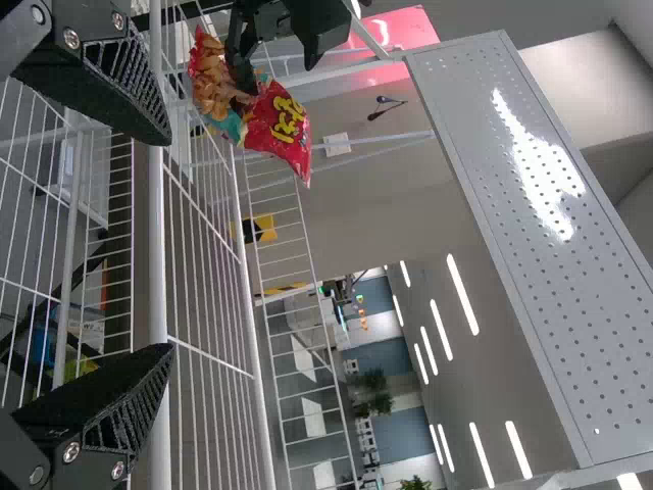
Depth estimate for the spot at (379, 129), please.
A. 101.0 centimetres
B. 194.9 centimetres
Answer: B. 194.9 centimetres
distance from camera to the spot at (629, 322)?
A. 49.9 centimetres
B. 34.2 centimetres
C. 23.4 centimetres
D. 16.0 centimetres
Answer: A. 49.9 centimetres
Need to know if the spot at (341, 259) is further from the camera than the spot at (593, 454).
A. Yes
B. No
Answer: A. Yes
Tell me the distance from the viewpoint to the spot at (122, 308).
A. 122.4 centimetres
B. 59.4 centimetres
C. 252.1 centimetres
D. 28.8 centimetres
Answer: B. 59.4 centimetres
